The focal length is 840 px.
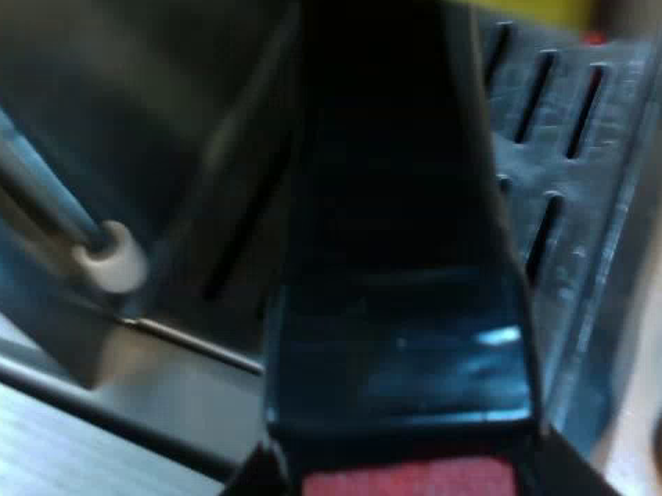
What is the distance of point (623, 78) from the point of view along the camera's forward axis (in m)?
0.25

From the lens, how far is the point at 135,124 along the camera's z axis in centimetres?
21.2

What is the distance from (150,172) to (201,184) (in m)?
0.03

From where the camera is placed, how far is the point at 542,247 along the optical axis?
23.1 centimetres

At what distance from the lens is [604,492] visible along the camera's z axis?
0.255 ft

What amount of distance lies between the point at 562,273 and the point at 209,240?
9.9 centimetres

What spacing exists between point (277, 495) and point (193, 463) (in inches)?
5.74

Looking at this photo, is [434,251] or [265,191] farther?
[265,191]

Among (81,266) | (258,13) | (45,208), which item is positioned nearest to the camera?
(45,208)

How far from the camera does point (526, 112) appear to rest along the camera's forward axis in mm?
252

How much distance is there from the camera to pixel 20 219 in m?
0.18

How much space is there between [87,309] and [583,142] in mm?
146

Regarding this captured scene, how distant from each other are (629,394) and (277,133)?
13.9cm

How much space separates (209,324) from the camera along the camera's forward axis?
0.747 feet

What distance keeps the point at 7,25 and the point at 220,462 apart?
0.377 ft

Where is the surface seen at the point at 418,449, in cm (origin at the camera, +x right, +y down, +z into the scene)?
(0.8, 1.8, 7.6)

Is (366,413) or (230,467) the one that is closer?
(366,413)

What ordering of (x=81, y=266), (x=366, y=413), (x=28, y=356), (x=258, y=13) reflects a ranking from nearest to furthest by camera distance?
(x=366, y=413) → (x=81, y=266) → (x=28, y=356) → (x=258, y=13)

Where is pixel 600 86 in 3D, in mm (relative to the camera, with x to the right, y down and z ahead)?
(82, -49, 254)

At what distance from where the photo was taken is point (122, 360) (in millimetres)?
228

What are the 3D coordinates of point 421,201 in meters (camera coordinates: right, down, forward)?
(0.009, -0.005, 0.086)

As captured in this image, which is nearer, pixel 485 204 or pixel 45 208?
pixel 485 204

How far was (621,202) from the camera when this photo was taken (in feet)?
0.78
